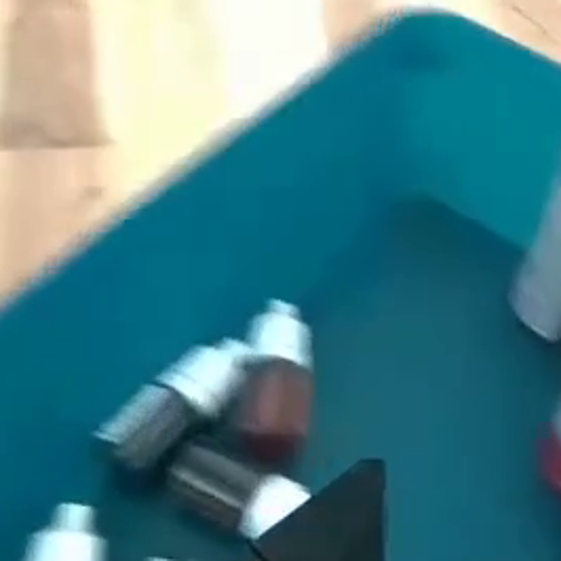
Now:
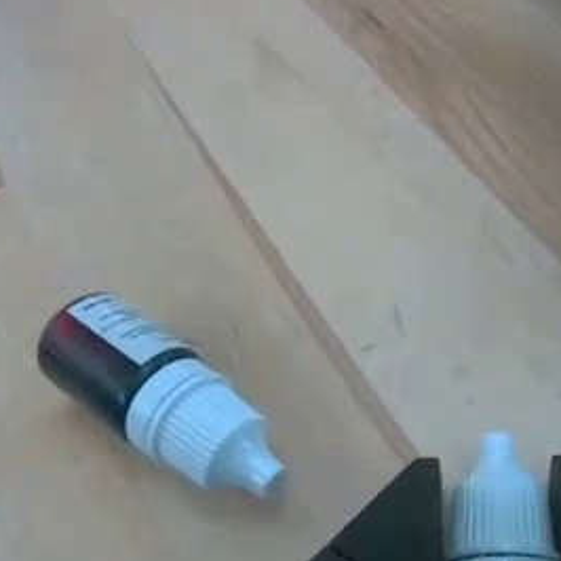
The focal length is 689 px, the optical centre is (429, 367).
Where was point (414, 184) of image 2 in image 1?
out of view
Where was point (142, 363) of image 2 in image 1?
out of view
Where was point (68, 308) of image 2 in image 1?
out of view
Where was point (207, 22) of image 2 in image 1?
out of view
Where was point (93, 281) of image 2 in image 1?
out of view
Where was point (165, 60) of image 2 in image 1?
out of view
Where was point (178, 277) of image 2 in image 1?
out of view
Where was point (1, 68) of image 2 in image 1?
out of view
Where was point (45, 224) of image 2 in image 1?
out of view
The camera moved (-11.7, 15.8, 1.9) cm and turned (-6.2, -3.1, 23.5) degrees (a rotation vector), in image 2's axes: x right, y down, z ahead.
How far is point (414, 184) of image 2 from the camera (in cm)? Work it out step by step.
Match in image 1: out of view, so can't triangulate
Depth ≈ 14.4 cm
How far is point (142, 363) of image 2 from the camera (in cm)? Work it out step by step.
Match in image 1: out of view, so can't triangulate
Depth ≈ 11.0 cm
